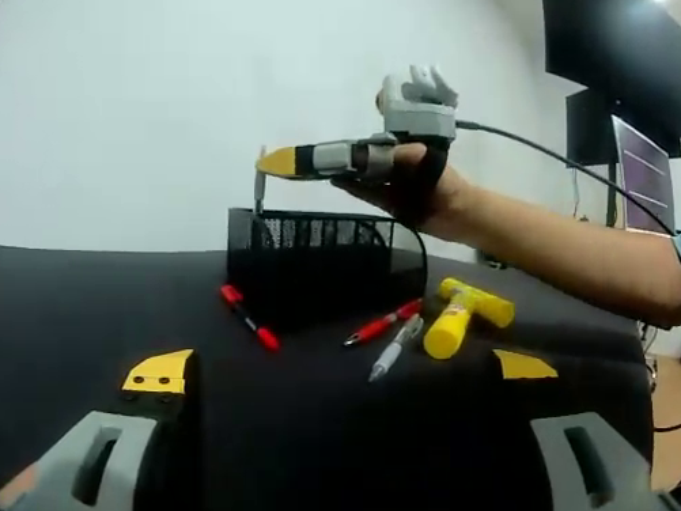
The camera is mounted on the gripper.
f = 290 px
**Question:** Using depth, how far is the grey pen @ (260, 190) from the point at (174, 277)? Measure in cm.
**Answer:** 19.7cm.

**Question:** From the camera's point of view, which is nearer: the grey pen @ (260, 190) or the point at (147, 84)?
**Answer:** The grey pen @ (260, 190).

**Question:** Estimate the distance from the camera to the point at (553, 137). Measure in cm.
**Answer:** 164.5cm.

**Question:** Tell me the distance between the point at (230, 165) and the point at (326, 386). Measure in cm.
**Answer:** 52.5cm.

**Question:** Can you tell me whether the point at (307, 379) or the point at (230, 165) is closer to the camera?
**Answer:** The point at (307, 379).

